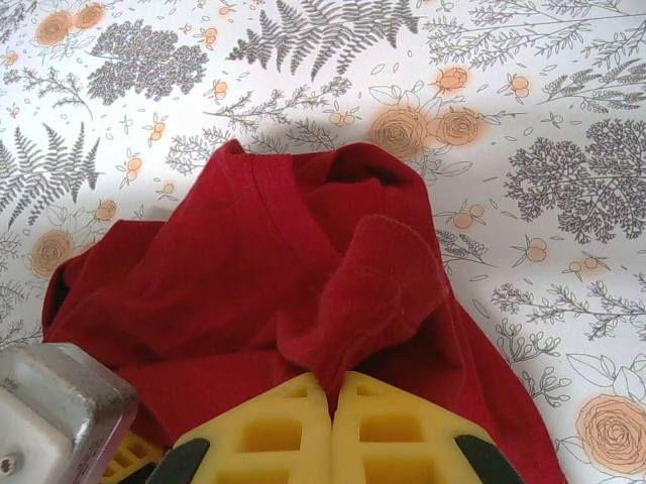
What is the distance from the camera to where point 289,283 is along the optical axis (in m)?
0.215

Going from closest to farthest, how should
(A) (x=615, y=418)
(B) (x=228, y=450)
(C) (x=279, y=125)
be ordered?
1. (B) (x=228, y=450)
2. (A) (x=615, y=418)
3. (C) (x=279, y=125)

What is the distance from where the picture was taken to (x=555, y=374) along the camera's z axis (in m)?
0.221

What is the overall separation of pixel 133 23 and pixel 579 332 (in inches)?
17.28

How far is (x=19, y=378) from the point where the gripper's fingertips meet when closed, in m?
0.090

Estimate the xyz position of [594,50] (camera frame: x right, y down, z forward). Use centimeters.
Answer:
(18.1, -12.9, 26.4)

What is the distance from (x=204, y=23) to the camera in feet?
1.137

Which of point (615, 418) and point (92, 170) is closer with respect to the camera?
point (615, 418)

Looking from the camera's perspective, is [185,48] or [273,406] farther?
[185,48]

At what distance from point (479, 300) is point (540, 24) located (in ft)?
0.666

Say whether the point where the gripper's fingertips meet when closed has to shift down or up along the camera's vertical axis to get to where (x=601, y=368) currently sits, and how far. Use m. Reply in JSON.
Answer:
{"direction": "down", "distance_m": 0.035}

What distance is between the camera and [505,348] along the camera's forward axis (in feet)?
0.752

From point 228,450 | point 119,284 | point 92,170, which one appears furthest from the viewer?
point 92,170

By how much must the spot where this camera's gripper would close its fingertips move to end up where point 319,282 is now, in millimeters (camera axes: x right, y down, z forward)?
(-5, -14, 117)

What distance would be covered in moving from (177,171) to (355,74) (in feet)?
0.521

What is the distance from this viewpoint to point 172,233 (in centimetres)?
24.0

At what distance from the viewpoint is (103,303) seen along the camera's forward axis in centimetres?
23.4

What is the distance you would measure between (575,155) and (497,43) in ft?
0.328

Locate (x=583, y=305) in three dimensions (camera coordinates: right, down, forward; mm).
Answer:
(150, 37, 226)

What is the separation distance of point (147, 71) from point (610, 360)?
15.95 inches

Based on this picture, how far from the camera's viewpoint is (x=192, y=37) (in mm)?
345

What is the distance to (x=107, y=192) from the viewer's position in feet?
1.057

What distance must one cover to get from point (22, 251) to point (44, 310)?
0.088 metres

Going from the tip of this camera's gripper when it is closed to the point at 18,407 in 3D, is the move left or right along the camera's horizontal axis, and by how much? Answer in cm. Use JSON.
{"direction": "left", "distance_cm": 8.6}

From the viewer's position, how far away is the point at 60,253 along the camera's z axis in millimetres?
317

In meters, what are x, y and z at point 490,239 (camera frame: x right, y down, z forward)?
(0.103, -0.001, 0.247)

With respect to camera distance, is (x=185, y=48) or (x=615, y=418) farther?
(x=185, y=48)
